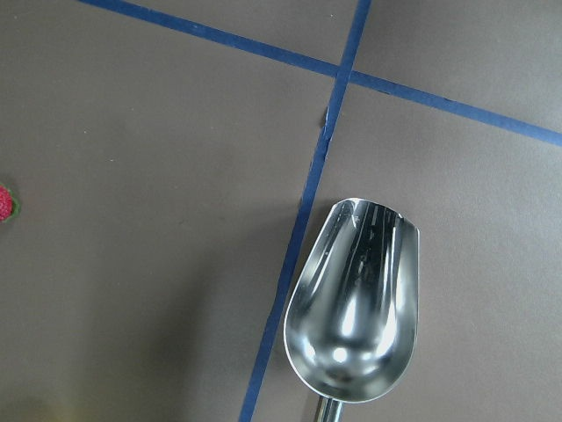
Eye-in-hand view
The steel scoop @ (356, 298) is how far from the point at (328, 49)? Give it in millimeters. Best guess: 196 millimeters.
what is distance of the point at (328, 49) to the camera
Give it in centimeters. Somewhere near 32.5 centimeters.
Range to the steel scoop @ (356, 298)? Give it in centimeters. 30.4 centimeters, roughly.
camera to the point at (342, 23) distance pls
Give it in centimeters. Somewhere near 32.5 centimeters.
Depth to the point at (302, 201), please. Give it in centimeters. It's roughly 32.8 centimeters from the lens.
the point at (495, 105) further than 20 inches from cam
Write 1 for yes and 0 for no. 0
